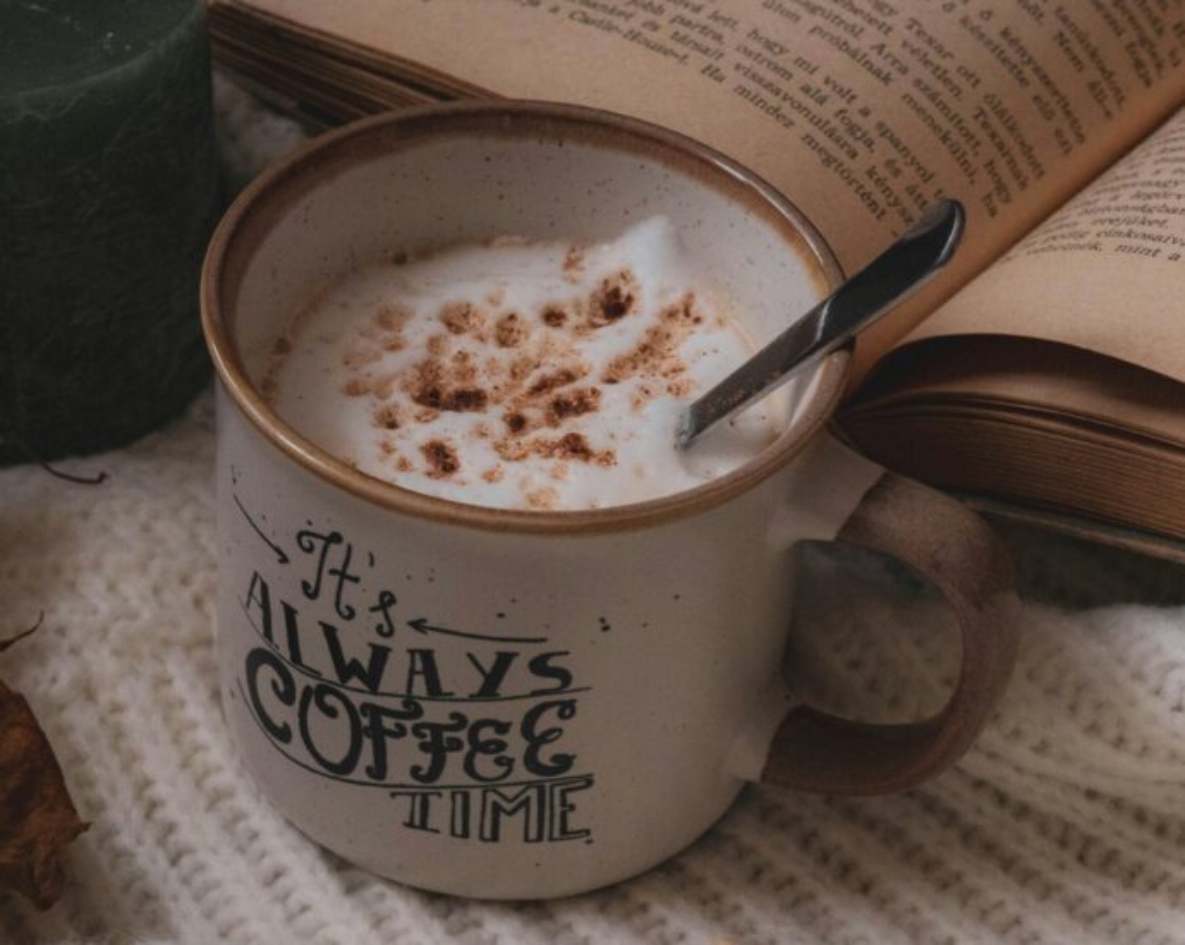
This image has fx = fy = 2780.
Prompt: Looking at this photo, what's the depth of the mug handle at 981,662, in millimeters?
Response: 388 mm.

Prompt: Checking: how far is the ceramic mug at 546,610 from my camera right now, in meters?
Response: 0.370 m.

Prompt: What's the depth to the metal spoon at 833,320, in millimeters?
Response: 380 mm.

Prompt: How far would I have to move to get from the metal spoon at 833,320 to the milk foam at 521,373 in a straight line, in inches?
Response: 2.0 in.

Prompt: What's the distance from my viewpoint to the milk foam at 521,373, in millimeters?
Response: 407 mm.

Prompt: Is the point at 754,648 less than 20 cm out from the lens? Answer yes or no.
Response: No.

